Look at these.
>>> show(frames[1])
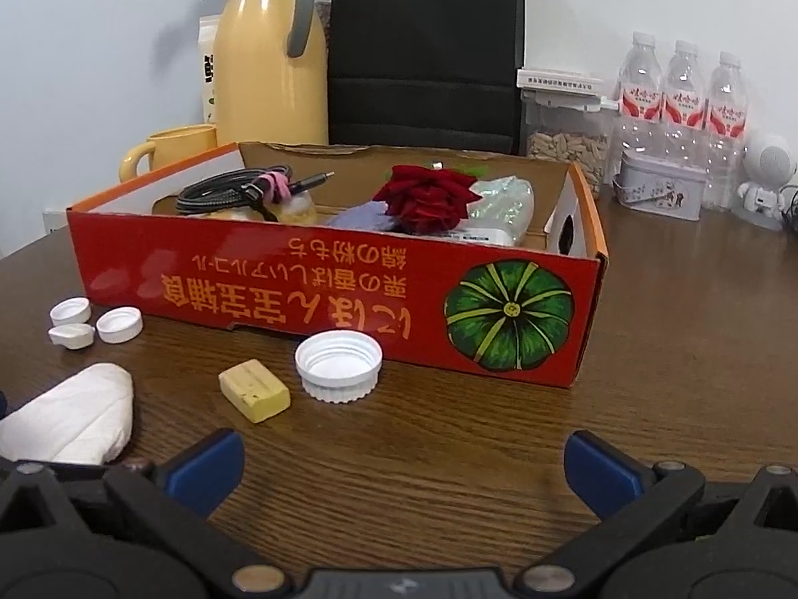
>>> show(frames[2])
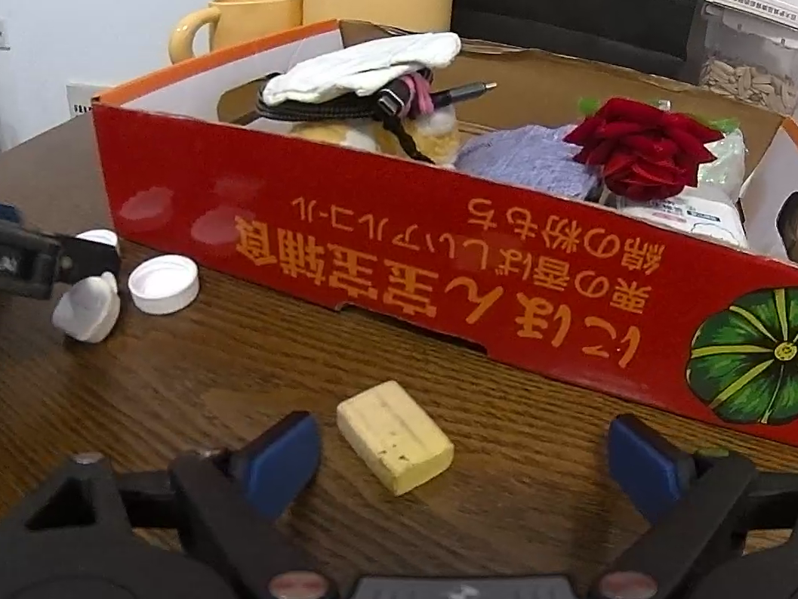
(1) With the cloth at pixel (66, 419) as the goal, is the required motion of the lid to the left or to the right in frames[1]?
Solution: left
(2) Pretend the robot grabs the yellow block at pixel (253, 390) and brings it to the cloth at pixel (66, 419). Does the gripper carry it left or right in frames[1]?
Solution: left
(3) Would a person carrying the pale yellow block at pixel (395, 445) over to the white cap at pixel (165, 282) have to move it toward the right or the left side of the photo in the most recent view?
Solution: left
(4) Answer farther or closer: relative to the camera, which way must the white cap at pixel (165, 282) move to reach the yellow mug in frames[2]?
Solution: farther
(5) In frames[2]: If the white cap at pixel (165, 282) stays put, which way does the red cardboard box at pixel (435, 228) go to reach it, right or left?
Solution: left
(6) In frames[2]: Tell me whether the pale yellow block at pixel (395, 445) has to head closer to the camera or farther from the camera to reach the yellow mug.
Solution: farther
